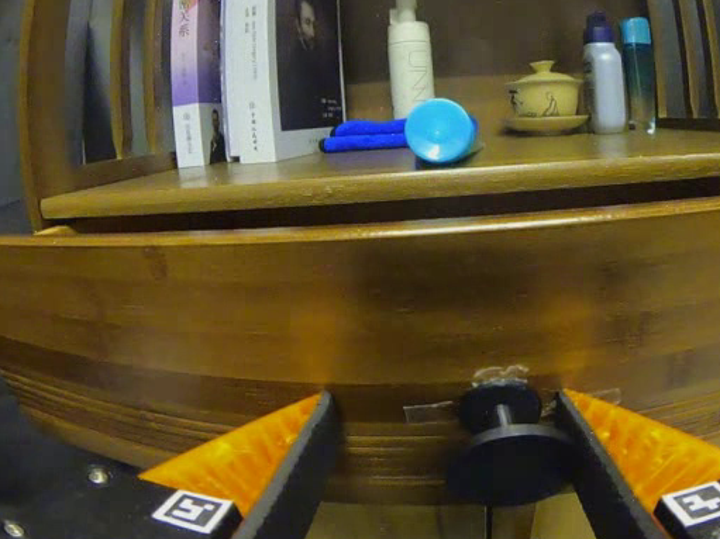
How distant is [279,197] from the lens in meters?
0.211

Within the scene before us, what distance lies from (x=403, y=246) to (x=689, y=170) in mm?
156

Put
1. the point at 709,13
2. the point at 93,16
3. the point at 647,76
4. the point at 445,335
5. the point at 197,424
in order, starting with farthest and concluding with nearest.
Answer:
the point at 93,16 > the point at 647,76 > the point at 709,13 > the point at 197,424 > the point at 445,335

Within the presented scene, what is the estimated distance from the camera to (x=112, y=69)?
300mm

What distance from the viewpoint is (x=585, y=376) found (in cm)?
14.6

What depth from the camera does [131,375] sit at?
182 millimetres

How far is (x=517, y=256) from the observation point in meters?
0.134

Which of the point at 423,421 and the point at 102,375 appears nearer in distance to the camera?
the point at 423,421

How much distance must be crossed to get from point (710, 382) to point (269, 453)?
0.534ft

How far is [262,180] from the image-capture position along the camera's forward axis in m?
0.221

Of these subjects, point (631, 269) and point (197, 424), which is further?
point (197, 424)

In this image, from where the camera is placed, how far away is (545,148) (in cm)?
27.0

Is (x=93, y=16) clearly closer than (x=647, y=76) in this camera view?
No

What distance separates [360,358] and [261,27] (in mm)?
306

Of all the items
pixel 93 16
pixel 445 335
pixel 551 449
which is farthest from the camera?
pixel 93 16

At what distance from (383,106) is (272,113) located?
217 millimetres

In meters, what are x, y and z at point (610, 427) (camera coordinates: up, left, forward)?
(-0.057, -0.071, 0.116)

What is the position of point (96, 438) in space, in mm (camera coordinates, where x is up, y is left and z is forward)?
(-112, 150, 209)

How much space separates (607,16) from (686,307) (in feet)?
1.686

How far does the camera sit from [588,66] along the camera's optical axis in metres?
0.365

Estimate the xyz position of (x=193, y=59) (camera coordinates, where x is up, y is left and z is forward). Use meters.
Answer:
(0.208, 0.161, 0.361)

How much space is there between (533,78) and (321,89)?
20.6 cm

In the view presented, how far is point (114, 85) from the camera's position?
30.5 cm
